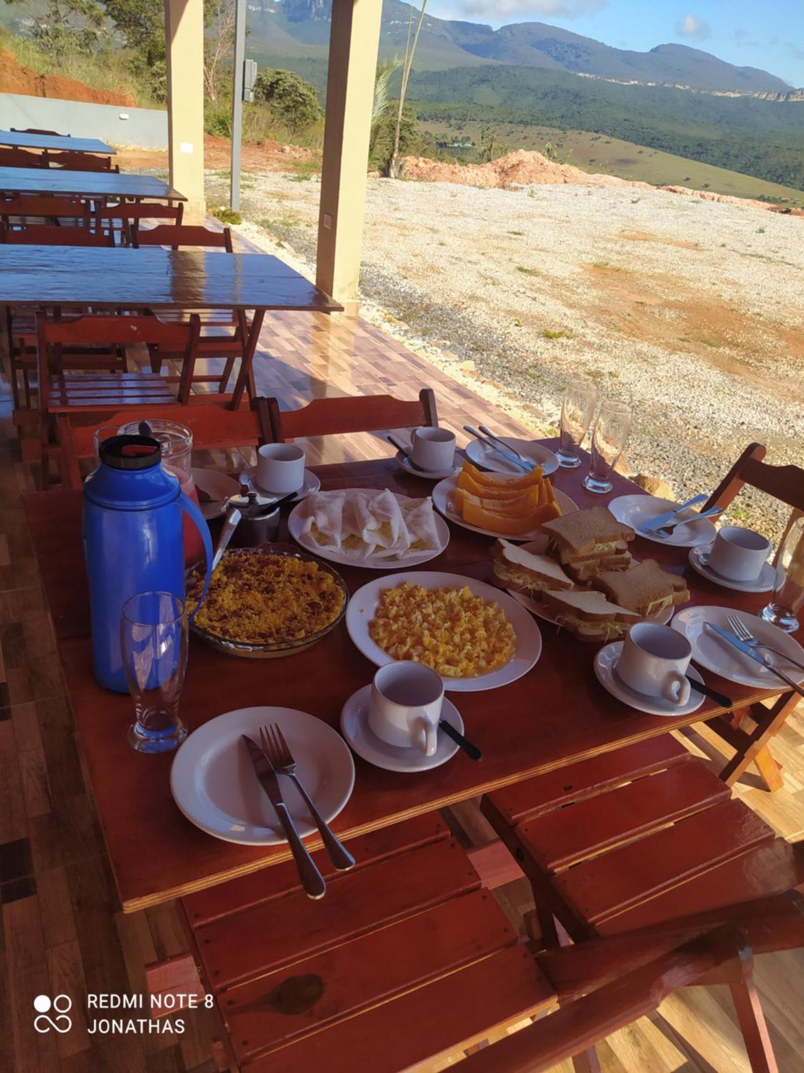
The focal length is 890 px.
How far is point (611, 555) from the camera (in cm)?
135.4
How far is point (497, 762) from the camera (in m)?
0.996
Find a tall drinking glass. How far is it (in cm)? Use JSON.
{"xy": [154, 667], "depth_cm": 94.8}
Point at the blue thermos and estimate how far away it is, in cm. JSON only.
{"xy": [131, 541], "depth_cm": 96.1}
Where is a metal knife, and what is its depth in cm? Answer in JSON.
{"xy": [286, 822], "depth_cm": 86.3}
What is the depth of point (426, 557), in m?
1.344
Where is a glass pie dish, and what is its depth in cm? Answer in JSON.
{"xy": [283, 642], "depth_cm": 108.7}
